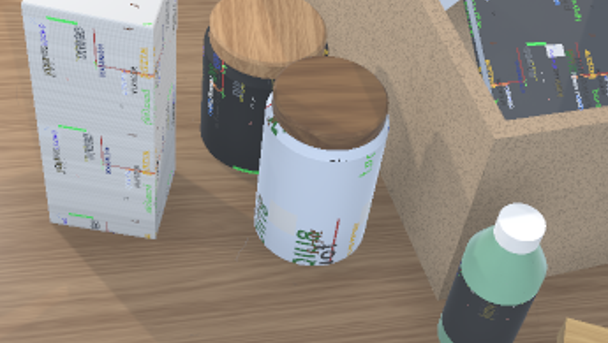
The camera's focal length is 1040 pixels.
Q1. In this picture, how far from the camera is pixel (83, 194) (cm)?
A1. 72.1

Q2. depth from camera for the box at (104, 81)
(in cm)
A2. 64.0

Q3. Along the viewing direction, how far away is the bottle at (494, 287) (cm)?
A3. 63.7

